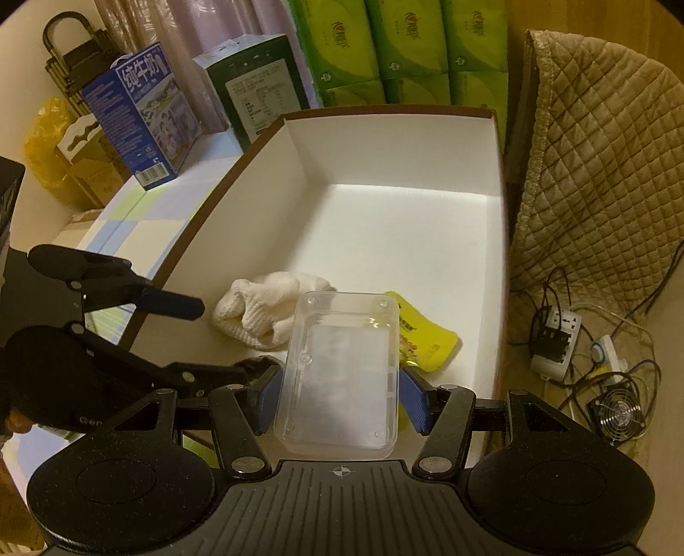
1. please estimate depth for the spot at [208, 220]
269 mm
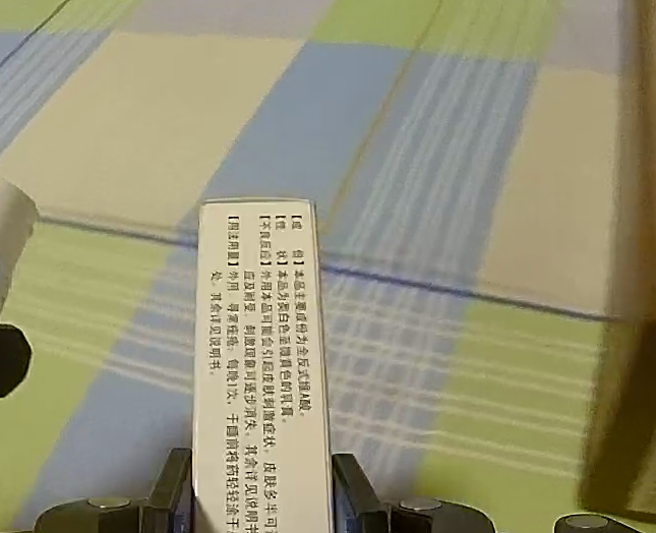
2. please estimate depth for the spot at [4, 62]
505 mm
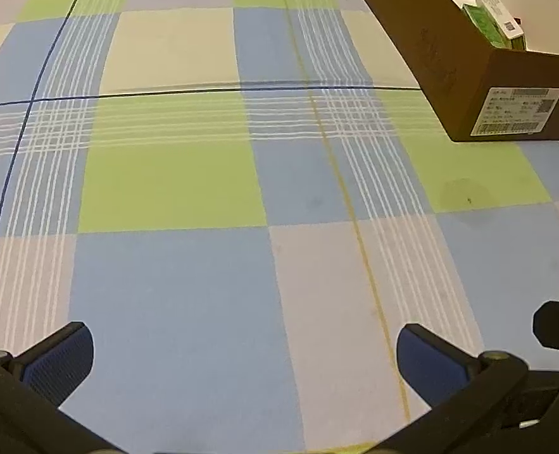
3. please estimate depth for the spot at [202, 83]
474 mm
